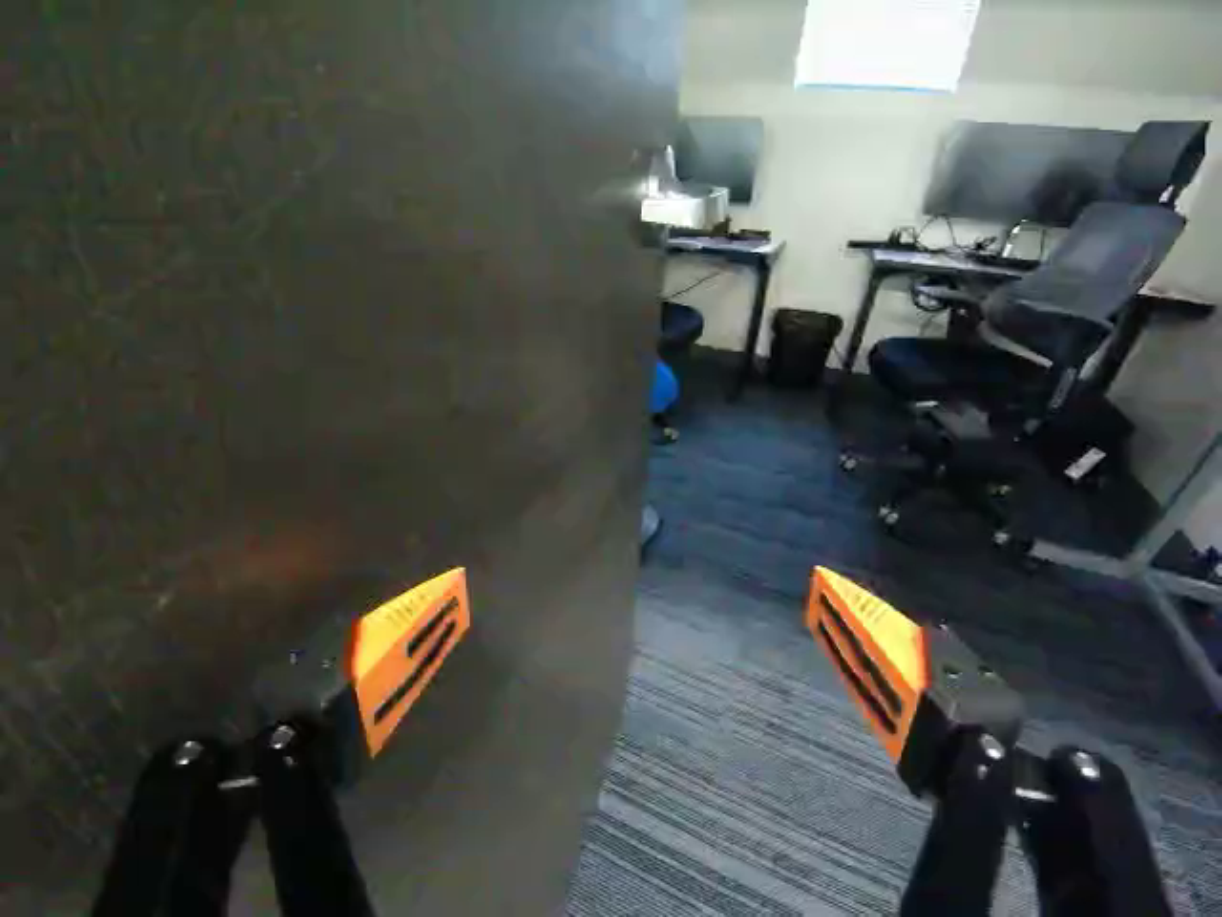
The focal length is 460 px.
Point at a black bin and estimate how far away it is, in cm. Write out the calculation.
Position in the image: (804, 335)
Edges: (800, 387), (808, 312)
Apparent span = √((808 − 800)² + (387 − 312)²) = 75 px
Real span ≈ 40.3 cm
Distance from the camera = focal length × real span / apparent span = 460 × 40.3 / 75 = 247.2 cm
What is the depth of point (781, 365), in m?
2.614
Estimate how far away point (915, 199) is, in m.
2.163
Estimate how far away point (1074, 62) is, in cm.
173.0
